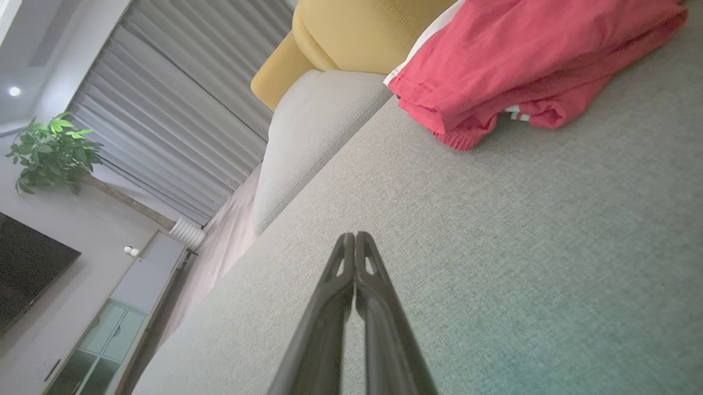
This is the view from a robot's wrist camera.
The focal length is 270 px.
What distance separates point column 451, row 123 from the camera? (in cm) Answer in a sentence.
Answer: Looking through the camera, point column 451, row 123 is about 18.8 cm away.
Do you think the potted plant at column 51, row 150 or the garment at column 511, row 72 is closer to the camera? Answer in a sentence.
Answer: Of the potted plant at column 51, row 150 and the garment at column 511, row 72, the camera is closer to the garment.
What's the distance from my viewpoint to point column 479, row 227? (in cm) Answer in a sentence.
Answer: Looking through the camera, point column 479, row 227 is about 17.2 cm away.
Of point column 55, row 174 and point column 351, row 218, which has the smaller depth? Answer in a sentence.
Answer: Comparing point column 55, row 174 and point column 351, row 218, the smaller distance from the camera belongs to point column 351, row 218.
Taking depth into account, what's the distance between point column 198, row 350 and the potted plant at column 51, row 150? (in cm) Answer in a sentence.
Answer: The distance of point column 198, row 350 from the potted plant at column 51, row 150 is about 368.4 cm.
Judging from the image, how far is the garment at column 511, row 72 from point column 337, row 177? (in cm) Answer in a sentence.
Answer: Between the garment at column 511, row 72 and point column 337, row 177, the distance is 23.9 cm.
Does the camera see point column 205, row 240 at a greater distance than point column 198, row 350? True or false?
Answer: true
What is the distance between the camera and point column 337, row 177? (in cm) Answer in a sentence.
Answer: Seen from the camera, point column 337, row 177 lies at a depth of 36.6 cm.
